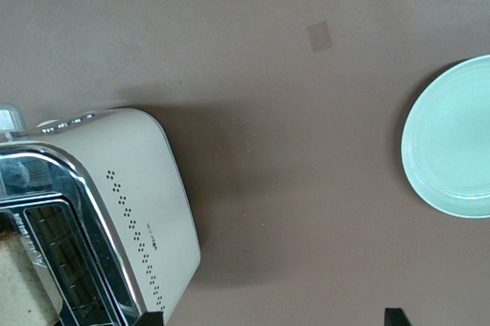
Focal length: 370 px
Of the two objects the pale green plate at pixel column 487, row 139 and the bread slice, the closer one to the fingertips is the bread slice.
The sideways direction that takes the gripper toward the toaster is left.
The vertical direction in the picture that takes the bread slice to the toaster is up.
